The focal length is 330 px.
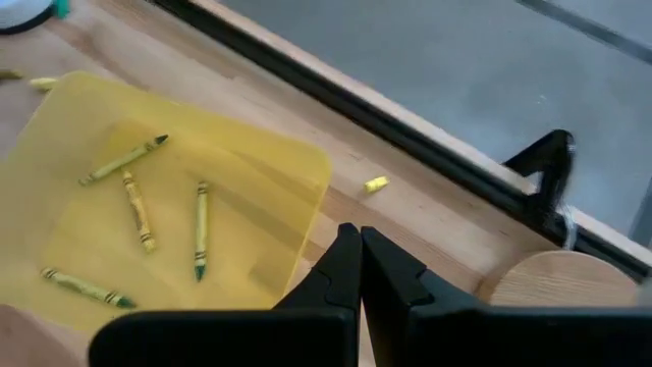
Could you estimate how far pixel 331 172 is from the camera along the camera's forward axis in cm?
33.0

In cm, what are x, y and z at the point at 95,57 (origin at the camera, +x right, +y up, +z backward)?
(-26.7, 14.1, -36.7)

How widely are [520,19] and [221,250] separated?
164.7 centimetres

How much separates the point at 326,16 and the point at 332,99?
4.086ft

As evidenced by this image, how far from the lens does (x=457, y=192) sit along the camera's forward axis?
12.79 inches

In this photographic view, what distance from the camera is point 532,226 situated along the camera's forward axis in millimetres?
306

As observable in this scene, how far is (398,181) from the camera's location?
0.328m

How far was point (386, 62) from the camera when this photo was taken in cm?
135.7

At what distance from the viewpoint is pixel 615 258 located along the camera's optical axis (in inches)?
11.49

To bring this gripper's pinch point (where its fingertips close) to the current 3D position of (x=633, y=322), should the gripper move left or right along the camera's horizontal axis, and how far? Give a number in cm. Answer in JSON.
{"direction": "right", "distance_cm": 2.1}

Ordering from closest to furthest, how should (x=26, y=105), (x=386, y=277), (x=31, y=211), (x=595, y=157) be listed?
(x=386, y=277) → (x=31, y=211) → (x=26, y=105) → (x=595, y=157)

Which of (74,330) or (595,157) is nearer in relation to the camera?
(74,330)

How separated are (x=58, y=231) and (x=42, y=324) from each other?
0.268 feet

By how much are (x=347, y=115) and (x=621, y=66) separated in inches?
64.16

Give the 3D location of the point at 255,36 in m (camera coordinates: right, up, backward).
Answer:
(-0.085, 0.161, -0.360)

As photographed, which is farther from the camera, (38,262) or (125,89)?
(125,89)

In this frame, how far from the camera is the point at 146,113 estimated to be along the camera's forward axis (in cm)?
34.7

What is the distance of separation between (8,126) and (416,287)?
45.9 centimetres

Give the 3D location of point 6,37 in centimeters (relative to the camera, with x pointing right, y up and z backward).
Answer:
(-37.1, 16.6, -37.4)

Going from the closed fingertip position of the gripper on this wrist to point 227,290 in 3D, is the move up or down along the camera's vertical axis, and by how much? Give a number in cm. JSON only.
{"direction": "down", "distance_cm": 7.8}

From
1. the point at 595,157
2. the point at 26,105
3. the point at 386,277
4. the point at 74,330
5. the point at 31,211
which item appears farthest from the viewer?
the point at 595,157

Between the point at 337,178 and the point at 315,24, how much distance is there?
1273 mm

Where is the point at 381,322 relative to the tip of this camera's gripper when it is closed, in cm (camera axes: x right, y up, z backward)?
(0.1, -1.4, 3.1)

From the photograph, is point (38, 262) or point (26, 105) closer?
point (38, 262)

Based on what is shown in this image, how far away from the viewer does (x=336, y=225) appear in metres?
0.315

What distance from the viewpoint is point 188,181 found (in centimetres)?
32.7

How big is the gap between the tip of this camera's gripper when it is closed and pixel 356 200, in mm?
214
